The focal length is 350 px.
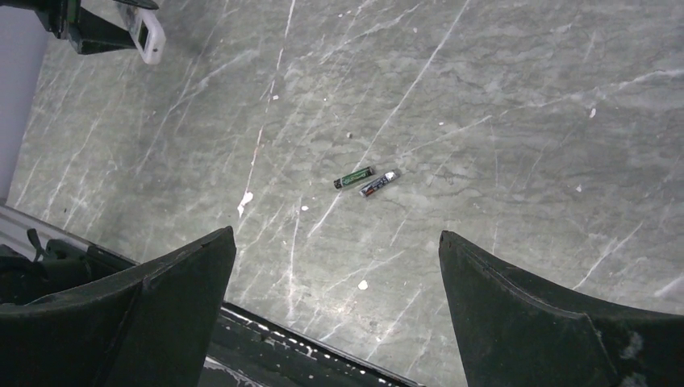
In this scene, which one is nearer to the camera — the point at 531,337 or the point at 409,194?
the point at 531,337

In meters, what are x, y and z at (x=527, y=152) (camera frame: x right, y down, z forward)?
(0.164, -0.036, 0.317)

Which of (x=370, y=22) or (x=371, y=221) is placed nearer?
(x=371, y=221)

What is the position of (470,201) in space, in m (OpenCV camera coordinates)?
(0.116, 0.010, 0.331)

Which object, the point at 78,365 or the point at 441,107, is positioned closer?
the point at 78,365

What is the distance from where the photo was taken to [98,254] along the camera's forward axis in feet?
1.670

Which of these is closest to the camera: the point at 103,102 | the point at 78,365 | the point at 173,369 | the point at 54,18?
the point at 78,365

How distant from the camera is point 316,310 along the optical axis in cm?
37.6

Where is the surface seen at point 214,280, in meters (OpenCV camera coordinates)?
(-0.049, 0.033, 0.128)

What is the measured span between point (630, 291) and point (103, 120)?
68.9cm

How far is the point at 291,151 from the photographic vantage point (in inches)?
16.09

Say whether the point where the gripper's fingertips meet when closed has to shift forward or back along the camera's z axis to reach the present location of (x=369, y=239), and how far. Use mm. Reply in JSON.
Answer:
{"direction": "forward", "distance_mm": 214}

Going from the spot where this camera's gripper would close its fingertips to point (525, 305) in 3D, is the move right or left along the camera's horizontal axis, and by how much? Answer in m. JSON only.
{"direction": "right", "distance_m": 0.044}

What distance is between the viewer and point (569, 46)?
314 mm

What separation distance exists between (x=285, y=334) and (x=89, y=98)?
0.496 metres

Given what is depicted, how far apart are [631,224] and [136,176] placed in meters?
0.580

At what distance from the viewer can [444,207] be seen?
0.339m

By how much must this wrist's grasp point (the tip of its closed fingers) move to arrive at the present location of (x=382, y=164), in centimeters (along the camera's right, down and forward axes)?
(4.2, -4.8, 21.7)

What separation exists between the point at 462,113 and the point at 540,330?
11.85 inches

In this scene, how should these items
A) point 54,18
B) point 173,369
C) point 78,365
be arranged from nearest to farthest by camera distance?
point 78,365 → point 173,369 → point 54,18

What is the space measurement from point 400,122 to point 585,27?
18.4 centimetres

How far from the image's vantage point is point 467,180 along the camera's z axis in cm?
33.4

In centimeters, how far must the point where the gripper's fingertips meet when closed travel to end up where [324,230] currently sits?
23.5

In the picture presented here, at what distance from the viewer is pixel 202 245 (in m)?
0.119

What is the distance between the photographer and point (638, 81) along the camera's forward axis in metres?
0.292

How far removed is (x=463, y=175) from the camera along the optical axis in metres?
0.336

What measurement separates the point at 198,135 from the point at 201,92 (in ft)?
0.198
